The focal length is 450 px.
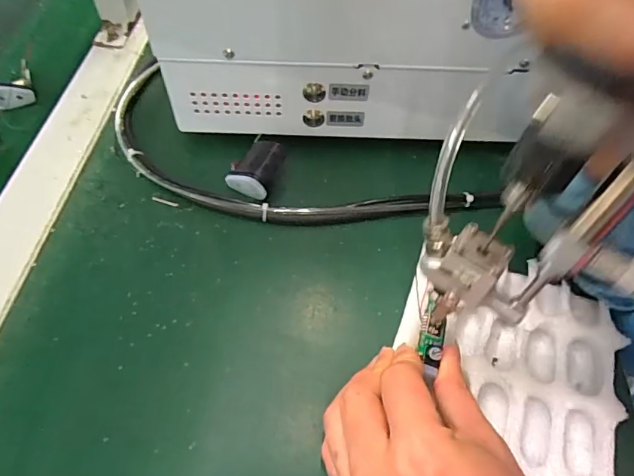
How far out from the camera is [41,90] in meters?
0.428

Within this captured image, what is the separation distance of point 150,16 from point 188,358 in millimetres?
217

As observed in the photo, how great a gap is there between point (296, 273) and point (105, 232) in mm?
143

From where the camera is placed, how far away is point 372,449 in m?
0.198

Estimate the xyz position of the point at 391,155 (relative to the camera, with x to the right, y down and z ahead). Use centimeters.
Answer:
(6.3, -7.0, 38.3)

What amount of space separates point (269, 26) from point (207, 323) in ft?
0.663

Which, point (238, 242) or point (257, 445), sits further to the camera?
point (238, 242)

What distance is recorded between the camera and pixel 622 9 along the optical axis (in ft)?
0.347

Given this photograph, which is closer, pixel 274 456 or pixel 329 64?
pixel 274 456

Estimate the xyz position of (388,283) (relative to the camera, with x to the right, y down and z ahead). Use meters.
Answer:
(0.050, 0.032, 0.315)

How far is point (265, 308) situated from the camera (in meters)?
0.307

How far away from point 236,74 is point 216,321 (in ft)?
0.576

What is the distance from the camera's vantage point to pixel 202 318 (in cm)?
29.8

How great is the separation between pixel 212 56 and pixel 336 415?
245 mm

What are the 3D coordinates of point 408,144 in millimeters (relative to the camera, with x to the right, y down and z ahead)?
(77, -79, 380)

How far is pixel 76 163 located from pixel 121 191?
1.95 inches

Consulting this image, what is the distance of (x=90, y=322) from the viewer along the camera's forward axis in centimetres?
29.3

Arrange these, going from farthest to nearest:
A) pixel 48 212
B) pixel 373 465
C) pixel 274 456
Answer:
1. pixel 48 212
2. pixel 274 456
3. pixel 373 465

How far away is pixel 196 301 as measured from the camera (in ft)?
1.002

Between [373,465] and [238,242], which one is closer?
[373,465]

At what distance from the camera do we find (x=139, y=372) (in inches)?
10.88

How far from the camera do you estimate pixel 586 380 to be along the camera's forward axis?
274 millimetres

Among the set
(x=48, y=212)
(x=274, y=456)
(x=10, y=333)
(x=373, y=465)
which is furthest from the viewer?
(x=48, y=212)
